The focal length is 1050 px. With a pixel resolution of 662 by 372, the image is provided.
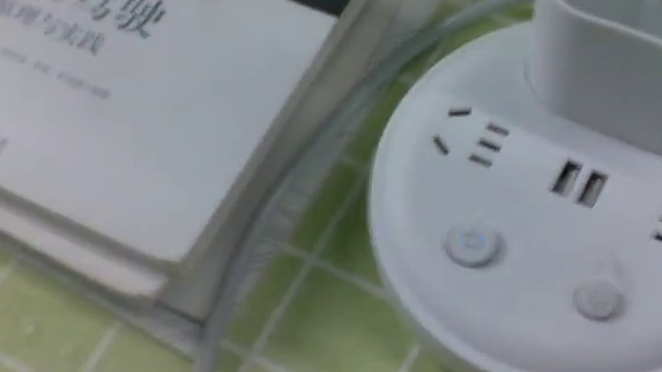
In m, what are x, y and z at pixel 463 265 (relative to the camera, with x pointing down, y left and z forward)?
(0.024, -0.040, 0.317)

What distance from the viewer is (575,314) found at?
0.308 metres

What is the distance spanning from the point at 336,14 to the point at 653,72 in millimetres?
111

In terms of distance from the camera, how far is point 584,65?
1.008ft

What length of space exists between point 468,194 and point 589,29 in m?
0.066

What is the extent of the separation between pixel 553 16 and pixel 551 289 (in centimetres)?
8.1

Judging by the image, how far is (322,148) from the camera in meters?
0.369

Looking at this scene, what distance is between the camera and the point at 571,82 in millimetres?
318

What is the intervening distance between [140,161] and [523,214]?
0.123 metres

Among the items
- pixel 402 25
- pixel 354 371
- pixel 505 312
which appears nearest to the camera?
pixel 505 312

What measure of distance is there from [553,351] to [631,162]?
6.7 cm

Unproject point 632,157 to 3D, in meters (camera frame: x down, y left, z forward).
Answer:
(-0.009, -0.095, 0.328)

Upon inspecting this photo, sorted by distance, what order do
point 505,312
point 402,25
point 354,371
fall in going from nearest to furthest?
point 505,312 → point 354,371 → point 402,25

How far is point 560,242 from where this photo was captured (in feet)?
1.044

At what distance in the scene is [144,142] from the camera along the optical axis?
342 millimetres

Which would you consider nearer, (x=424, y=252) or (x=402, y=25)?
(x=424, y=252)

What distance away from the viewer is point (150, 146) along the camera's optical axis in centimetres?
34.1

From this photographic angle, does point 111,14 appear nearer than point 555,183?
No

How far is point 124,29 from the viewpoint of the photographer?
0.363 metres

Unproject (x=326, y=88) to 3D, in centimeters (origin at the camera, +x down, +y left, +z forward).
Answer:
(-3.5, 0.2, 37.4)

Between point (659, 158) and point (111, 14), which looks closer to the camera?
point (659, 158)

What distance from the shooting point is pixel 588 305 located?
0.308 meters

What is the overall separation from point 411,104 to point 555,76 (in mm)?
50
